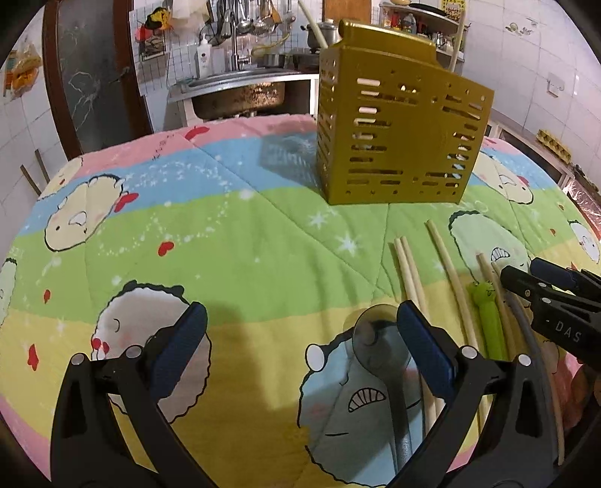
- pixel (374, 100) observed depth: 13.4 centimetres.
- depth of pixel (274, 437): 8.1 centimetres.
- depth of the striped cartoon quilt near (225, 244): 16.1 centimetres.
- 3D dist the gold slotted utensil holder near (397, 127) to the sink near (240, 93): 91.1 centimetres.
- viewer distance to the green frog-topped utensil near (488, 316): 11.2 centimetres.
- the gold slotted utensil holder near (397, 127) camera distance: 14.9 centimetres.
